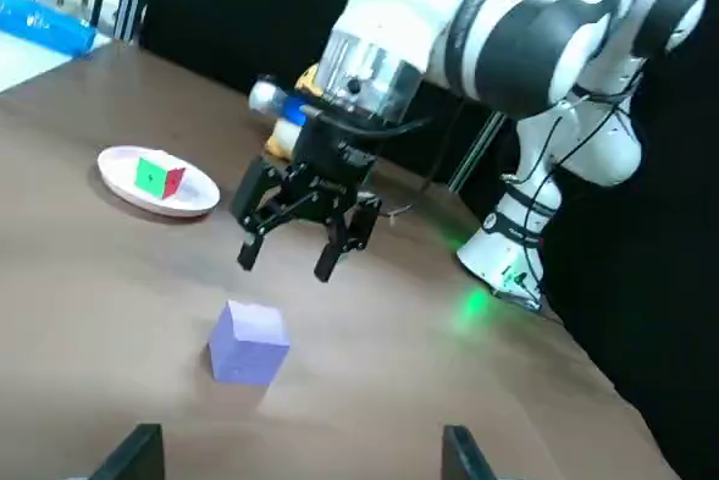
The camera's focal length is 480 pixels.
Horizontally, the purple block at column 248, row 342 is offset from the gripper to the left.
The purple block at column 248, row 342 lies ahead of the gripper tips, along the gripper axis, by 11.4 in.
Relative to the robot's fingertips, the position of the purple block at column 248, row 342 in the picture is higher.
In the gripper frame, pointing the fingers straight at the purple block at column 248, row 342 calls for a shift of 2.9 in to the left and 1.8 in down.
